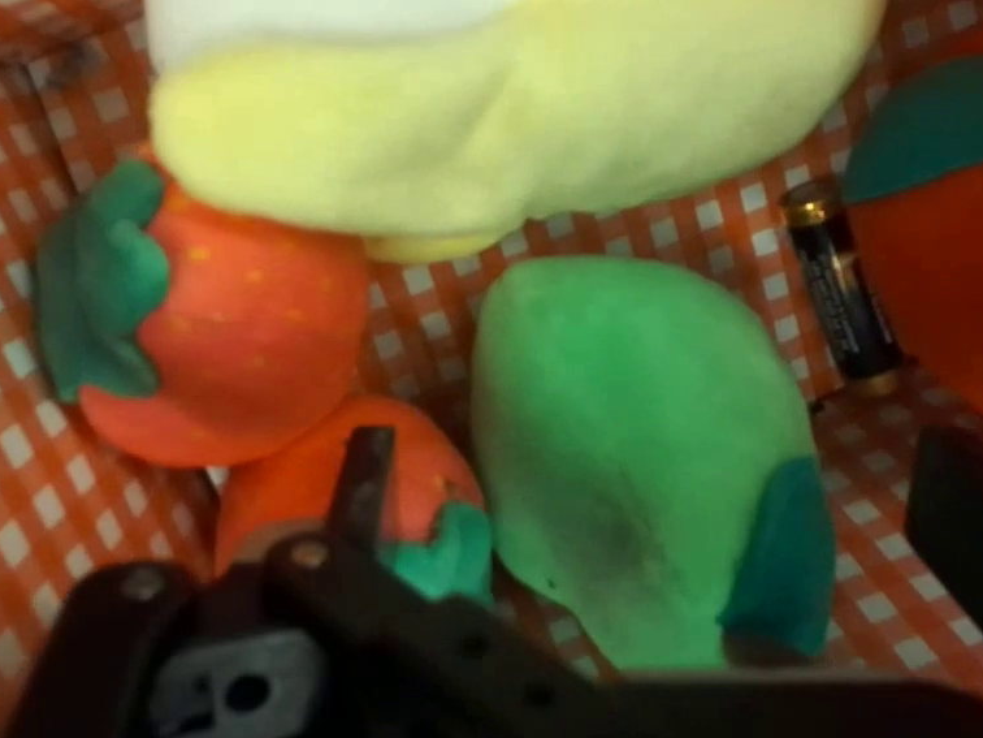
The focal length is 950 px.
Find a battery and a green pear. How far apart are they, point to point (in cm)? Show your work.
Battery: at (839, 288), depth ≈ 19.8 cm
Green pear: at (631, 426), depth ≈ 14.6 cm
Gap across the image ≈ 5.7 cm
Depth gap = 19.8 − 14.6 = 5.2 cm
Straight-line distance = √(gap across the image² + depth gap²) = √(5.7² + 5.2²) = 7.7 cm
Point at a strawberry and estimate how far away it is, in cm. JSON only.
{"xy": [241, 335], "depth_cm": 13.5}
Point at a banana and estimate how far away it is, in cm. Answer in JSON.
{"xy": [514, 86], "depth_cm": 13.3}
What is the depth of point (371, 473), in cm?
13.7
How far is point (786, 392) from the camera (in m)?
0.156
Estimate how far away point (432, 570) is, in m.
0.151
